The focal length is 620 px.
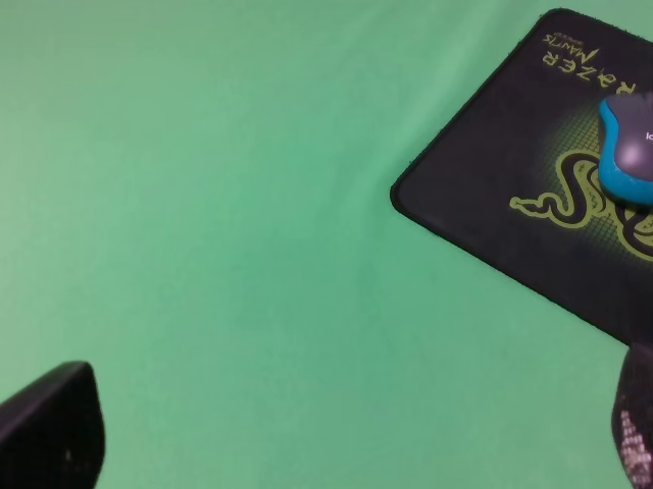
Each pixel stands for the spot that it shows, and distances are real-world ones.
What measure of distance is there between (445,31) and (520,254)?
0.718 feet

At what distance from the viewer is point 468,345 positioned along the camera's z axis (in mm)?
372

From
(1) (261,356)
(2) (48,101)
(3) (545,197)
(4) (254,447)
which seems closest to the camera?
(4) (254,447)

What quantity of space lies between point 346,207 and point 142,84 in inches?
7.91

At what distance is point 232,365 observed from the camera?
0.368m

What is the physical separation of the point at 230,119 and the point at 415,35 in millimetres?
173

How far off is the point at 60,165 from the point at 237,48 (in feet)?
0.556

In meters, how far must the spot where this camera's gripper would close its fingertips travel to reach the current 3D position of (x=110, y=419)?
0.047

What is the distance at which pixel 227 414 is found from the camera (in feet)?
1.158

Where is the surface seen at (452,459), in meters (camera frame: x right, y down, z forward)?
(0.066, 0.116, 0.339)

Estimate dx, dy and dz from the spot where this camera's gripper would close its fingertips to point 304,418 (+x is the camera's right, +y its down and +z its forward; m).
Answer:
(-0.019, 0.067, 0.227)

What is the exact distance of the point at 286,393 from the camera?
14.11 inches

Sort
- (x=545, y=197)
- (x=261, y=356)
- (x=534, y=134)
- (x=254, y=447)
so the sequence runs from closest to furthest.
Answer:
(x=254, y=447)
(x=261, y=356)
(x=545, y=197)
(x=534, y=134)

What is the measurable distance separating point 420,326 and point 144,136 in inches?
9.84

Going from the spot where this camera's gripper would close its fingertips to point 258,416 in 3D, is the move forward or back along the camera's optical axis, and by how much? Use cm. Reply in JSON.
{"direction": "forward", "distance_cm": 22.8}

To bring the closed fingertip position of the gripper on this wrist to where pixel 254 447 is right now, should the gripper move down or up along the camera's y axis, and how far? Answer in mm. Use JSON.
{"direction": "down", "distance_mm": 80}

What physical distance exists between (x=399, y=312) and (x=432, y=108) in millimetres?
173

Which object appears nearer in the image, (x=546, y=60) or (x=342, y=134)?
(x=342, y=134)

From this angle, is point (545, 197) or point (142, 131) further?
point (142, 131)

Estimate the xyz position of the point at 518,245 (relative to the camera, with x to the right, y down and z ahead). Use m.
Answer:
(0.122, -0.002, 0.406)

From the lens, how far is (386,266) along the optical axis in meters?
0.401

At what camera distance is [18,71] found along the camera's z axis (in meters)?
0.502

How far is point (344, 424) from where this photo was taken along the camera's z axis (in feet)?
1.144

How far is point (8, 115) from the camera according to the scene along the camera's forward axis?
1.566ft

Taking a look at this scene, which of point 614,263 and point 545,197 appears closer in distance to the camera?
point 614,263

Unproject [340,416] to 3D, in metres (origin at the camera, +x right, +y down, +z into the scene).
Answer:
(0.005, 0.096, 0.351)

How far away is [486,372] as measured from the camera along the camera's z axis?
363mm
